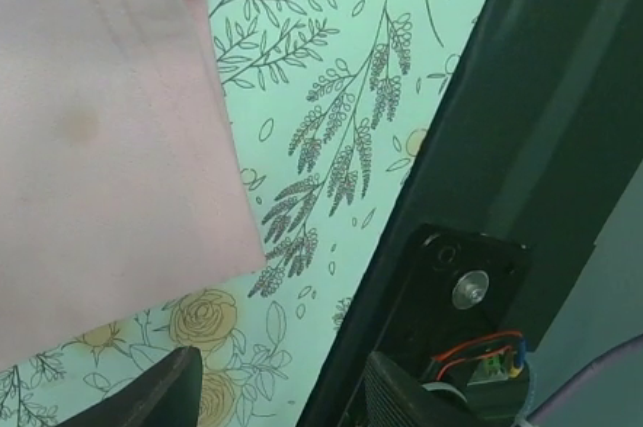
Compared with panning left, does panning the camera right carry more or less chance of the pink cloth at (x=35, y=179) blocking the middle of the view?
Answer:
Less
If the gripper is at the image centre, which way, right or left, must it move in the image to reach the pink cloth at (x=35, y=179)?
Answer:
Left
